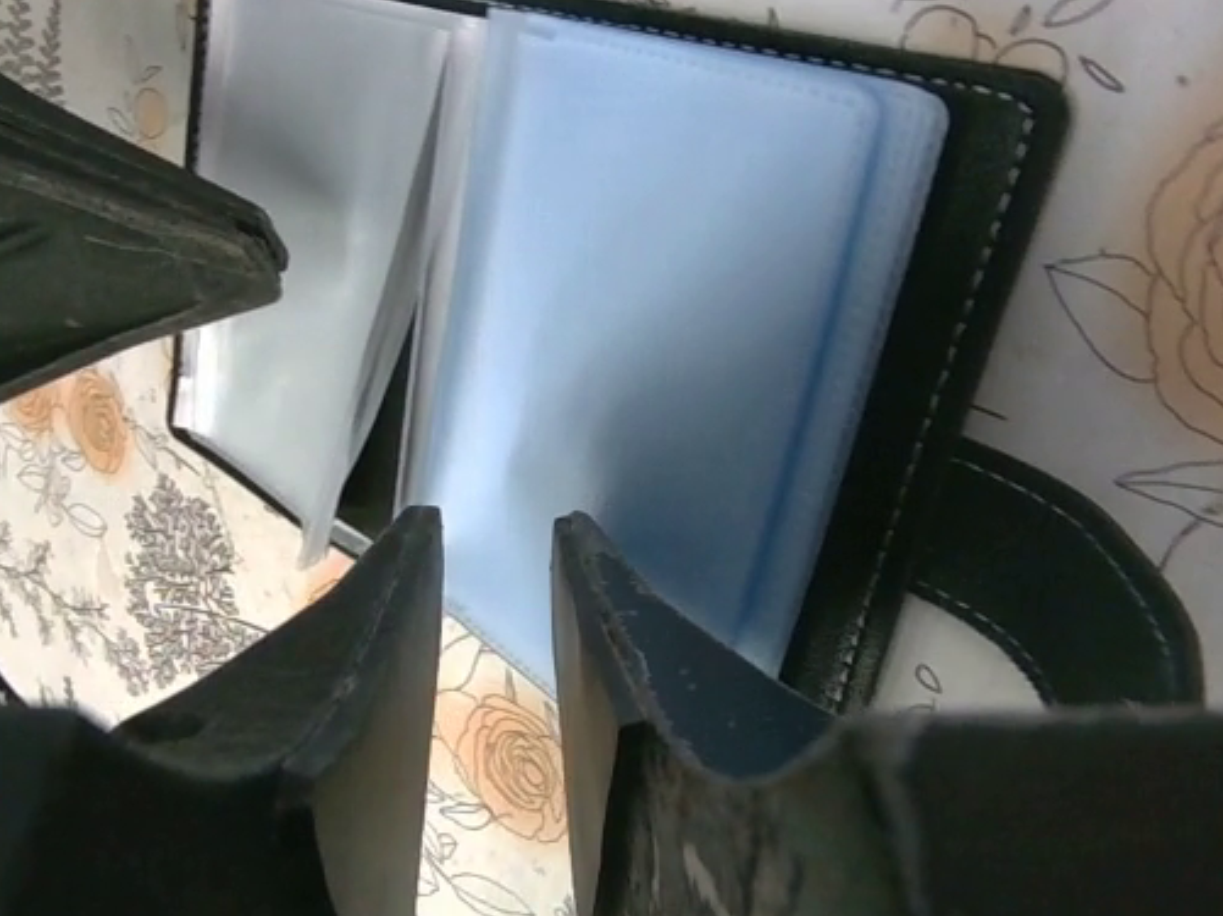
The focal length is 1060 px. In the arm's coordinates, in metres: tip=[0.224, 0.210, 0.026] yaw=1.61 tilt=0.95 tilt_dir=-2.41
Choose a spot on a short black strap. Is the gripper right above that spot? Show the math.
Short black strap: at (1033, 570)
Going straight down, the gripper lands at: (593, 496)
Offset right in the image ≈ 0.064 m
Offset up in the image ≈ 0.003 m
Image right, in the arm's axes = (cos(yaw), sin(yaw)) = (cos(1.61), sin(1.61)) = (-0.039, 0.999)
Image up, in the arm's axes = (-sin(yaw), cos(yaw)) = (-0.999, -0.039)
Move = offset right · image right + offset up · image up = 0.064 · (-0.039, 0.999) + 0.003 · (-0.999, -0.039) = (-0.005, 0.064) m
Target = tip + move = (0.224, 0.210) + (-0.005, 0.064) = (0.219, 0.274) m
Distance to move = √((-0.005)² + 0.064²) = 0.064 m
Lined up (within 0.02 m)? 0.064 ≥ 0.02, so no
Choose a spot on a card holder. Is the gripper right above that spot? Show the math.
Card holder: at (1004, 106)
Going straight down, the gripper lands at: (593, 496)
Offset right in the image ≈ 0.057 m
Offset up in the image ≈ 0.056 m
Image right, in the arm's axes = (cos(yaw), sin(yaw)) = (cos(1.61), sin(1.61)) = (-0.039, 0.999)
Image up, in the arm's axes = (-sin(yaw), cos(yaw)) = (-0.999, -0.039)
Move = offset right · image right + offset up · image up = 0.057 · (-0.039, 0.999) + 0.056 · (-0.999, -0.039) = (-0.058, 0.055) m
Target = tip + move = (0.224, 0.210) + (-0.058, 0.055) = (0.166, 0.265) m
Distance to move = √((-0.058)² + 0.055²) = 0.080 m
Lined up (within 0.02 m)? 0.080 ≥ 0.02, so no
